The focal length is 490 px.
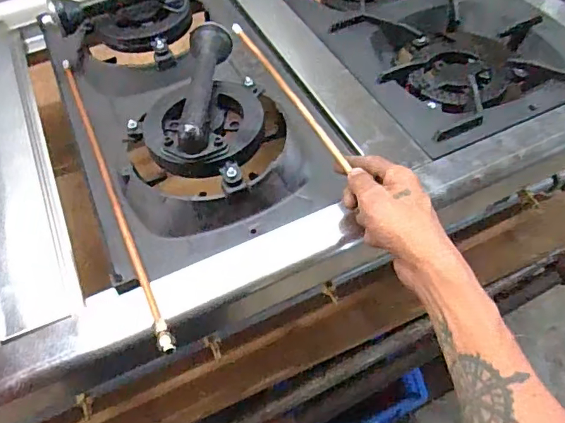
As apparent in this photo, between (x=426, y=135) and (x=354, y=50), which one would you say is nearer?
(x=426, y=135)

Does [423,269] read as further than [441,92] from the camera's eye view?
No

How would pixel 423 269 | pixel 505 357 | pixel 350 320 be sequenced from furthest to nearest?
pixel 350 320 > pixel 423 269 > pixel 505 357

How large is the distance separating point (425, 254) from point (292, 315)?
0.39m

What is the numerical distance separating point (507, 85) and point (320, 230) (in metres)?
0.33

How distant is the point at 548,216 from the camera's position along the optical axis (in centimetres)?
80.9

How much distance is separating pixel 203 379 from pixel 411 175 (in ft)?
1.46

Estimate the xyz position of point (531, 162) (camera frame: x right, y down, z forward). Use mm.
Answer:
(268, -53, 531)

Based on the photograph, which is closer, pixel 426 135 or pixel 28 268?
pixel 28 268

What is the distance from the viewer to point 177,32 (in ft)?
2.19

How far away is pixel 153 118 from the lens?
555 millimetres

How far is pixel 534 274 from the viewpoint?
807mm

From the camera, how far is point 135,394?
26.10 inches

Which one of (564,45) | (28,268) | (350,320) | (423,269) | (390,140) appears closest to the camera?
(423,269)

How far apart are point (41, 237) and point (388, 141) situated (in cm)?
39.0

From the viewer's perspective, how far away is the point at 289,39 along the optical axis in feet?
2.87

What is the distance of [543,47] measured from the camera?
633 mm

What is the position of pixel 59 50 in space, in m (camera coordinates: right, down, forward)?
(-0.319, -0.231, 0.705)

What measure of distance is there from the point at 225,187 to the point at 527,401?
318mm

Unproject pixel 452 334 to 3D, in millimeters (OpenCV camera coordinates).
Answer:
(122, 88, 352)

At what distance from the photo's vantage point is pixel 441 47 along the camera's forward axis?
70.6 cm

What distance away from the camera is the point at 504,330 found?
0.33 m

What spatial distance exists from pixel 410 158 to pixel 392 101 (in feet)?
0.34
